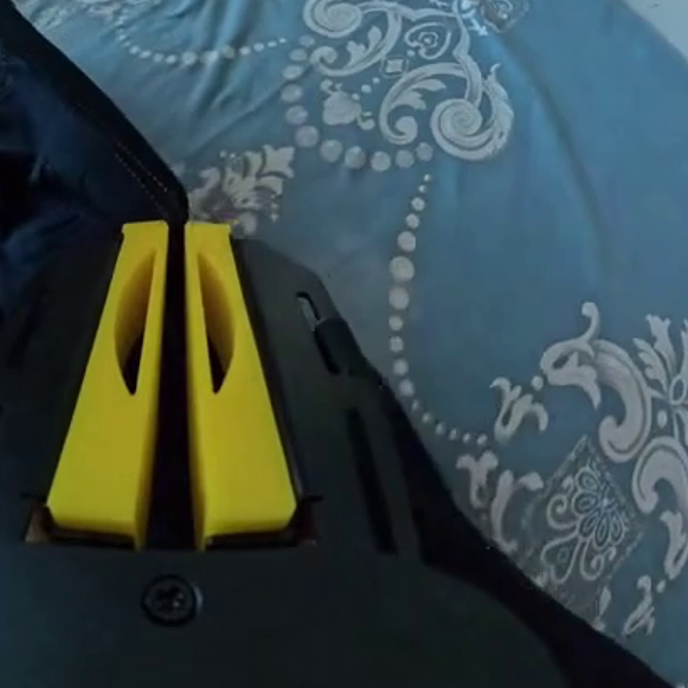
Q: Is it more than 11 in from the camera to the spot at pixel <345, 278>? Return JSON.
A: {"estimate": true}
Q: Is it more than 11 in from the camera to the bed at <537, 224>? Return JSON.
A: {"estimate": true}
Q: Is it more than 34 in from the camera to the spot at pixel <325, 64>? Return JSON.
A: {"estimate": false}
